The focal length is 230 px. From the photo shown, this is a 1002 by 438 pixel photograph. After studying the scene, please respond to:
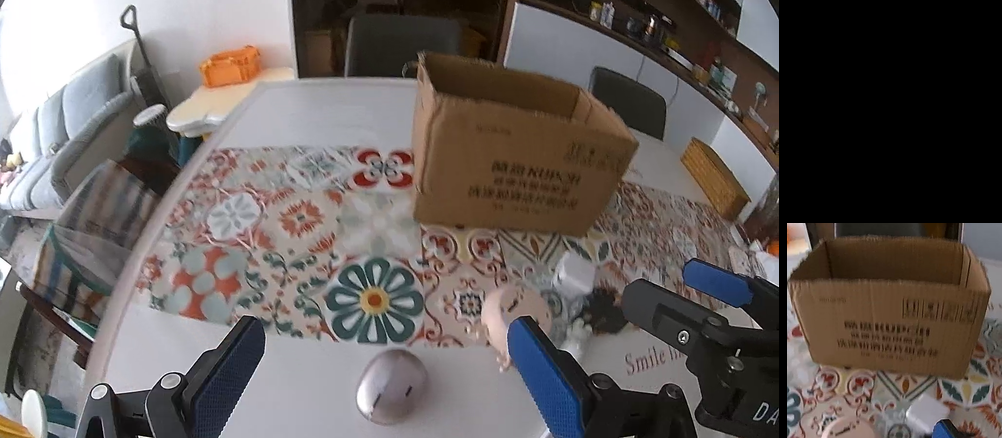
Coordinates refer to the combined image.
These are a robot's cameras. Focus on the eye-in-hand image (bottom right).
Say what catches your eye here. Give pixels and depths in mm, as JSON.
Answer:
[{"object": "box", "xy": [891, 321], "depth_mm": 265}]

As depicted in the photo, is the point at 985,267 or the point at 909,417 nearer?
the point at 909,417

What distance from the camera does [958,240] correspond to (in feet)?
3.584

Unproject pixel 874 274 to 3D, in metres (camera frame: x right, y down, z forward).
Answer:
(-0.031, -0.096, 0.384)

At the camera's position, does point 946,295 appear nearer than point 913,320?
Yes

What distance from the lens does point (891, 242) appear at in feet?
1.123

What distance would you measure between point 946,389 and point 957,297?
14.5 cm

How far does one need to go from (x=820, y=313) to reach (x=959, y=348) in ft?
0.580

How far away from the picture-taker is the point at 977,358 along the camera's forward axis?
1.176ft

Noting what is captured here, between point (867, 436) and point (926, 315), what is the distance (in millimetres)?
149

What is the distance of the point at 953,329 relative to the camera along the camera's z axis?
0.846 ft

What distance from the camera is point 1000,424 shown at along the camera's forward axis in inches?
10.75

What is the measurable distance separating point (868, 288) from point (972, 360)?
0.699ft

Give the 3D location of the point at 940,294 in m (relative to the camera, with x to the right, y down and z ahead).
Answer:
(0.048, -0.037, 0.231)

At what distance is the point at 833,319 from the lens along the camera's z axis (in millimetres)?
275

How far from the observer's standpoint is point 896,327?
271 millimetres

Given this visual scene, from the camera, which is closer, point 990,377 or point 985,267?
point 990,377

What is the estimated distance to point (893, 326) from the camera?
0.887 feet
